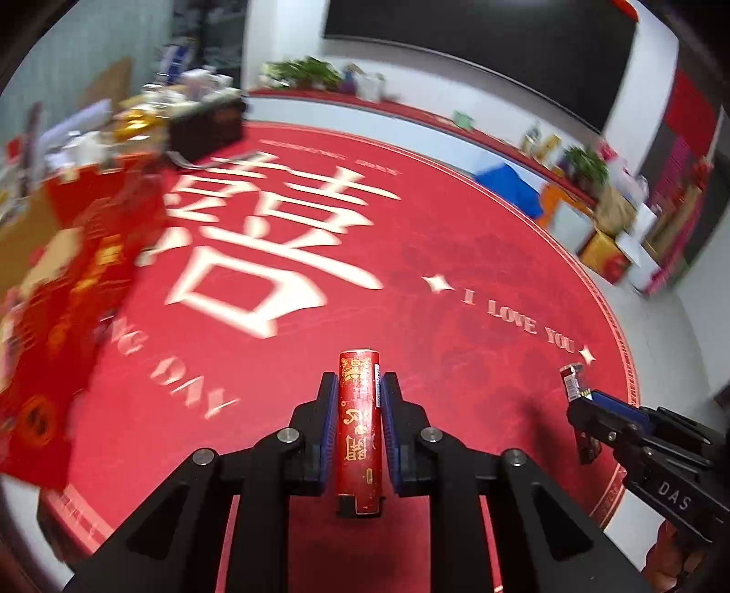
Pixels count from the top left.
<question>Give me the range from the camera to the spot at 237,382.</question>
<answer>Close to 15.9 centimeters.</answer>
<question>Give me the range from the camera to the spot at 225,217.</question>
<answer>Close to 25.6 centimeters.</answer>
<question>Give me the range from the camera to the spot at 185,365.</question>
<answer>Close to 15.8 centimeters.</answer>
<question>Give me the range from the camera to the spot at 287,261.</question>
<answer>Close to 22.9 centimeters.</answer>
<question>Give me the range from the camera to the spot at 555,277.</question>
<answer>Close to 29.3 centimeters.</answer>
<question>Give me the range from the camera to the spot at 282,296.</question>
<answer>Close to 20.5 centimeters.</answer>
